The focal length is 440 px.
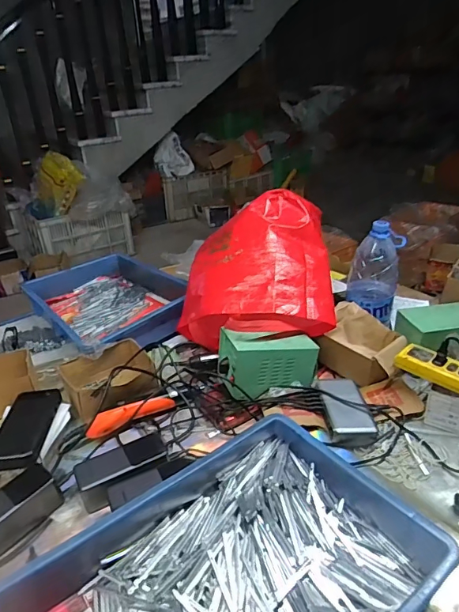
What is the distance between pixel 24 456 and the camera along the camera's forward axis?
0.645 m

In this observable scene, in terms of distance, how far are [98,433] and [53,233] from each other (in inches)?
75.87

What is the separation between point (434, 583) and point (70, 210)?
7.672 feet

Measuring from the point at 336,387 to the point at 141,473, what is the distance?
13.90 inches

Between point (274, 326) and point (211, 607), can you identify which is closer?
point (211, 607)

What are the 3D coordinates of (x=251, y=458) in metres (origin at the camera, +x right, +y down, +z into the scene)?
(0.031, 0.215, 0.625)

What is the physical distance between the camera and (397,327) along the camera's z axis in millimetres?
880

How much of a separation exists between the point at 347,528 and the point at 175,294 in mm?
651

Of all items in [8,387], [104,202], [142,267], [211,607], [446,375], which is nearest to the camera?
[211,607]

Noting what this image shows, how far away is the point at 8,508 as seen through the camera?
0.574 meters

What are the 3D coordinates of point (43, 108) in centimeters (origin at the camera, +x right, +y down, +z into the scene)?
(-104.4, -110.7, 251.2)

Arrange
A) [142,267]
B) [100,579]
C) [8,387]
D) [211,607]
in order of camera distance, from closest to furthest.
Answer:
[211,607] → [100,579] → [8,387] → [142,267]

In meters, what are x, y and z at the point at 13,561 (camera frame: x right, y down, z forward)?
(-0.276, 0.325, 0.562)

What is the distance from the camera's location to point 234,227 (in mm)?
881

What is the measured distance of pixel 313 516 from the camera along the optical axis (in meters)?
0.549

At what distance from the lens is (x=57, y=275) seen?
115.8 cm

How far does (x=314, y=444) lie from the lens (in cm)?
60.3

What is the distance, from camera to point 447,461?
2.197 ft

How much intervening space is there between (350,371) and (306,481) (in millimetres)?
292

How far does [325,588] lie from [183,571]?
15.9 centimetres

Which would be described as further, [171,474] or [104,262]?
[104,262]

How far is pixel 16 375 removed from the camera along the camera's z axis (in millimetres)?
796

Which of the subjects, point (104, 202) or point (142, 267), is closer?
point (142, 267)
